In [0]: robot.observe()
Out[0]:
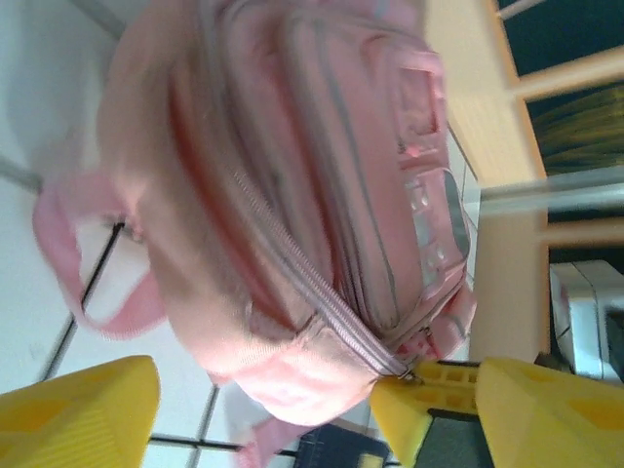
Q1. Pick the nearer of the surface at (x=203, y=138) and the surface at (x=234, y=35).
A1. The surface at (x=203, y=138).

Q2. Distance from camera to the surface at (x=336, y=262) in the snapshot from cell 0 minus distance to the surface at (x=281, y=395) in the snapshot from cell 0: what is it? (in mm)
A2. Roughly 36mm.

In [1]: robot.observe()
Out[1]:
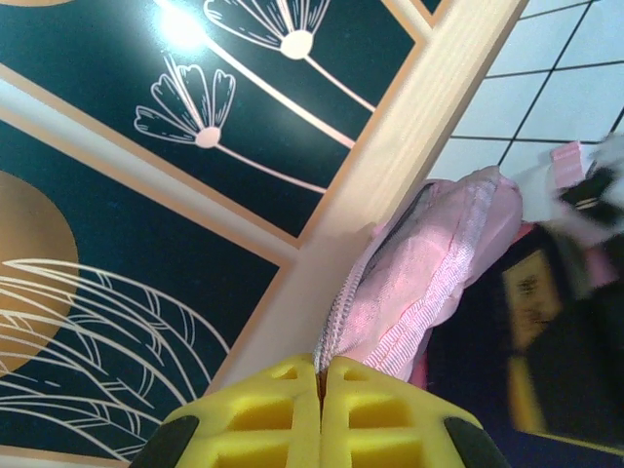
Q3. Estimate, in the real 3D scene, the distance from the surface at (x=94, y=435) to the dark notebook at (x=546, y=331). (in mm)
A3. Roughly 495mm.

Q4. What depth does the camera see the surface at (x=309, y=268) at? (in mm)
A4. Roughly 526mm.

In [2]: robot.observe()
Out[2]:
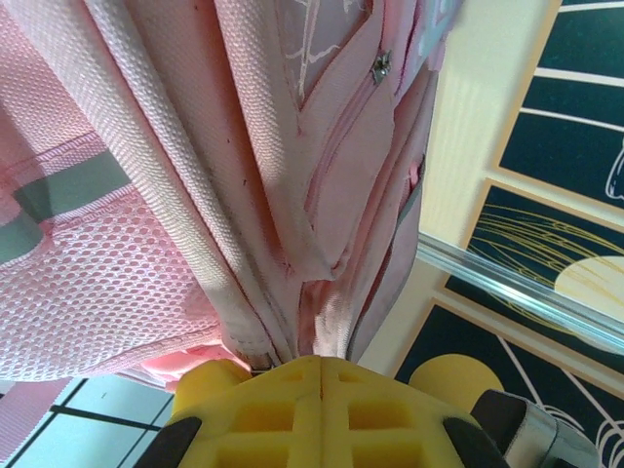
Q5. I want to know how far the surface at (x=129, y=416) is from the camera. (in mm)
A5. Roughly 272mm.

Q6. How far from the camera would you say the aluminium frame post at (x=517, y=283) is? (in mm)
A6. Roughly 764mm.

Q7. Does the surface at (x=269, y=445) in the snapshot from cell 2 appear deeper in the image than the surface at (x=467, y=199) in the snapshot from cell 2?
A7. No.

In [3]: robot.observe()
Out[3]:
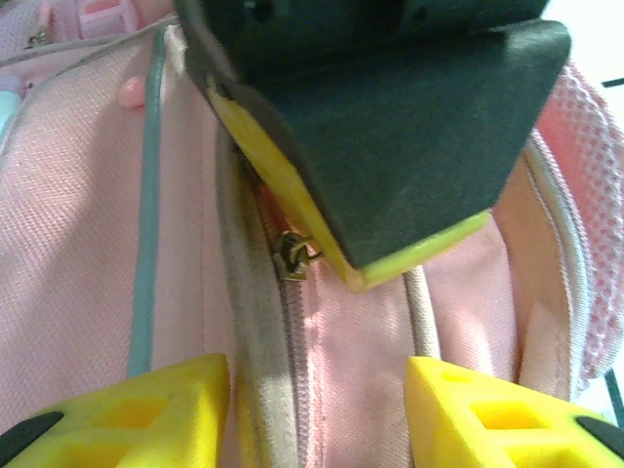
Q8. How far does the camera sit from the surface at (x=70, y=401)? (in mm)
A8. Roughly 66mm.

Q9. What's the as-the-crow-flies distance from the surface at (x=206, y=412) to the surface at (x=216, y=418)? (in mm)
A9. Roughly 8mm.

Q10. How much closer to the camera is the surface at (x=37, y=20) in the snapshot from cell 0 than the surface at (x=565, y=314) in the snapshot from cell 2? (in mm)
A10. 545mm.

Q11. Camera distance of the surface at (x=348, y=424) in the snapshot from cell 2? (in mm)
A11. Roughly 65mm.

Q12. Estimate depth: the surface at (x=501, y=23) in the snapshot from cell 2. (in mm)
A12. Roughly 429mm.

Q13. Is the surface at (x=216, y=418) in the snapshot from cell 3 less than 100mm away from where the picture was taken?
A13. Yes.

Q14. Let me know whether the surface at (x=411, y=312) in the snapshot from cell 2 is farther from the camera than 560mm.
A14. Yes.

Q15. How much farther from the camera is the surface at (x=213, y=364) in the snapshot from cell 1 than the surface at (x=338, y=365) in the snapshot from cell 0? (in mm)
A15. 318mm.

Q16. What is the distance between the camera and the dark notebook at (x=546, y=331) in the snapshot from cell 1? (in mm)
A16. Roughly 181mm.

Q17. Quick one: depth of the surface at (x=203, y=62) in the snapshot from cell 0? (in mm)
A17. Roughly 167mm.

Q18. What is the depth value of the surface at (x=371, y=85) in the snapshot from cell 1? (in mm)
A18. Roughly 499mm.

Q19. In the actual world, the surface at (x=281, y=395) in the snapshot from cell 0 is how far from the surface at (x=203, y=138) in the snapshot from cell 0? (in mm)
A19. Roughly 125mm.

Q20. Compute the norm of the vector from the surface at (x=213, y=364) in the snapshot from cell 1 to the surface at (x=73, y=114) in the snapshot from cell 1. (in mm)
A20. Roughly 330mm.

